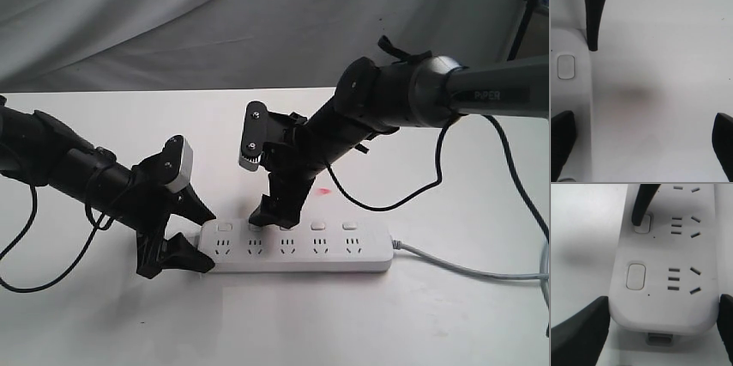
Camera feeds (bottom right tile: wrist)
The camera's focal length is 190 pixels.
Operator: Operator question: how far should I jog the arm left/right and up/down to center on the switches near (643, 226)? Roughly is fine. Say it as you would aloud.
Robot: one centimetre to the left, five centimetres up
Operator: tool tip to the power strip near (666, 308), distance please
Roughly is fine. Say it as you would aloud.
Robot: two centimetres
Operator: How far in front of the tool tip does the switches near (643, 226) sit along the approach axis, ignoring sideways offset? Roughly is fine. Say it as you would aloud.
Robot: two centimetres
